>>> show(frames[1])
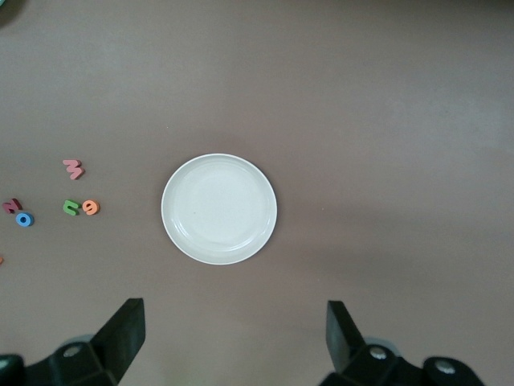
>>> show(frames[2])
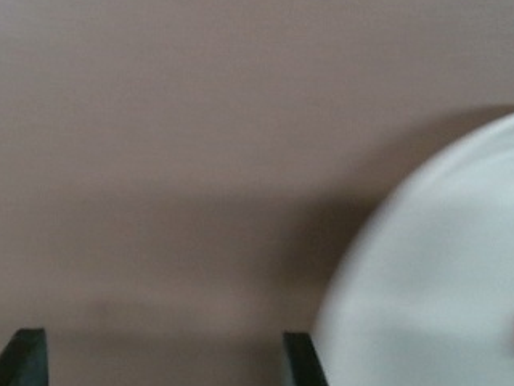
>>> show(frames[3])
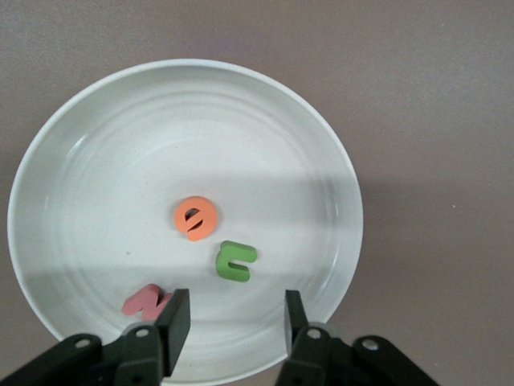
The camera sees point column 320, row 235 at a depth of 20.4cm.
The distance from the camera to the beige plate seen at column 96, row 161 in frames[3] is 17.8cm.
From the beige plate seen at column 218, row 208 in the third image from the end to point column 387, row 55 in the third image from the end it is 38.2cm.
